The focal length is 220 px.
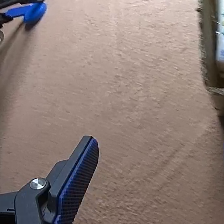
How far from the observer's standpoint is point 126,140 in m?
0.210

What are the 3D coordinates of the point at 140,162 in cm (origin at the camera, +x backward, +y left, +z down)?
(-19.8, -2.4, 4.6)

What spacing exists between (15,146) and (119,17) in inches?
8.90

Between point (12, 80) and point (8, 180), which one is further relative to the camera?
point (12, 80)

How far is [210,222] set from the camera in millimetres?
153

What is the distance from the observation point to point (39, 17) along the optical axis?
0.357 m

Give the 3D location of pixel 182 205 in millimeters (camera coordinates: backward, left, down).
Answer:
(-169, -54, 80)

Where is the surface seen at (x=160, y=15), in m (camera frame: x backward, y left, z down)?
(-0.226, -0.051, -0.106)

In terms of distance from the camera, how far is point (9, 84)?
34.8 centimetres

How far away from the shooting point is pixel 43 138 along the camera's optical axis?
0.270 meters

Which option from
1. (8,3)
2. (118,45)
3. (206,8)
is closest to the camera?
(206,8)

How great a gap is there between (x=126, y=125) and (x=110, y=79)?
0.183 ft

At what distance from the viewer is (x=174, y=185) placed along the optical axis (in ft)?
0.578

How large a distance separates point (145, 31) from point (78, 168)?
0.599 feet

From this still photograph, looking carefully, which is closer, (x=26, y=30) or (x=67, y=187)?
(x=67, y=187)

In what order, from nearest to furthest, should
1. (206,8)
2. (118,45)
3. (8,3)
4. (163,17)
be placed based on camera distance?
(206,8) → (163,17) → (118,45) → (8,3)

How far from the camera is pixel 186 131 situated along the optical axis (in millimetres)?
182

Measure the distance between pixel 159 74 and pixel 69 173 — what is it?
0.147 m

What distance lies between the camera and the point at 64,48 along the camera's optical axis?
29.4cm

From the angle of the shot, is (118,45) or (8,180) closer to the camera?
(118,45)

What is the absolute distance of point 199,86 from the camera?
0.607 feet

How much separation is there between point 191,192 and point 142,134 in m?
0.069

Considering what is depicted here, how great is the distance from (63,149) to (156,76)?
0.132m
